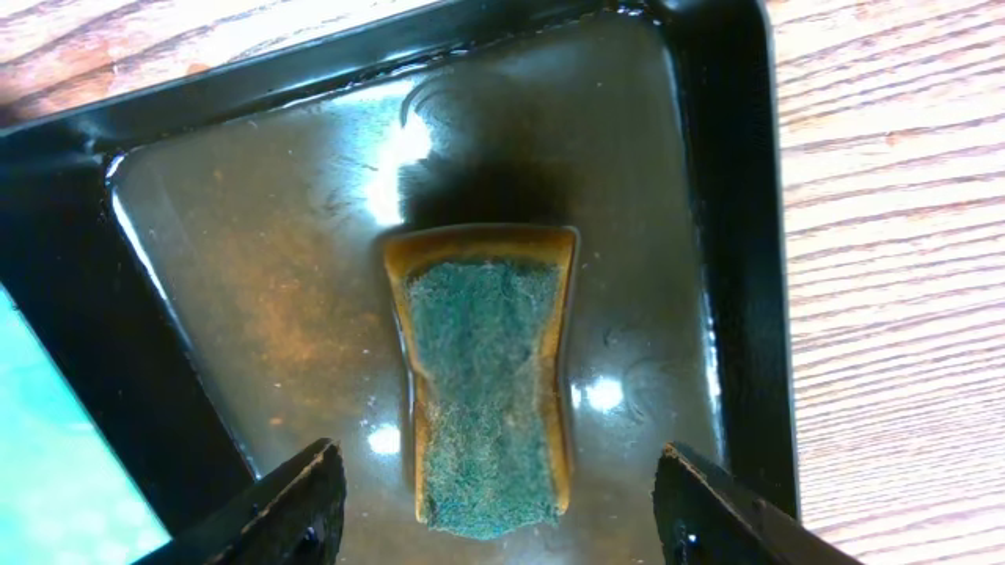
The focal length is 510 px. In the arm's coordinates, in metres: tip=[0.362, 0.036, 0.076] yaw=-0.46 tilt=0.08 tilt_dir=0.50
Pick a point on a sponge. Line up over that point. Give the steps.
Sponge: at (479, 275)
Spot straight below the gripper: (490, 340)
Offset right in the picture ≈ -0.003 m
Offset up in the picture ≈ 0.019 m
Picture right, in the arm's axes = (cos(yaw), sin(yaw)) = (cos(-0.46), sin(-0.46)) = (0.896, -0.444)
Picture up, in the arm's axes = (-sin(yaw), cos(yaw)) = (0.444, 0.896)
Move = offset right · picture right + offset up · picture up = -0.003 · (0.896, -0.444) + 0.019 · (0.444, 0.896) = (0.006, 0.018) m
Goal = tip + move = (0.362, 0.036) + (0.006, 0.018) = (0.368, 0.054) m
Length of the move = √(0.006² + 0.018²) = 0.019 m
Lined up already (within 0.02 m)? 0.019 < 0.02, so yes
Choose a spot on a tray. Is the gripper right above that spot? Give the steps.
Tray: at (208, 195)
Spot straight below the gripper: (490, 340)
Offset right in the picture ≈ -0.084 m
Offset up in the picture ≈ 0.035 m
Picture right, in the arm's axes = (cos(yaw), sin(yaw)) = (cos(-0.46), sin(-0.46)) = (0.896, -0.444)
Picture up, in the arm's axes = (-sin(yaw), cos(yaw)) = (0.444, 0.896)
Move = offset right · picture right + offset up · picture up = -0.084 · (0.896, -0.444) + 0.035 · (0.444, 0.896) = (-0.060, 0.069) m
Goal = tip + move = (0.362, 0.036) + (-0.060, 0.069) = (0.302, 0.105) m
Length of the move = √((-0.060)² + 0.069²) = 0.091 m
Lined up (within 0.02 m)? 0.091 ≥ 0.02, so no
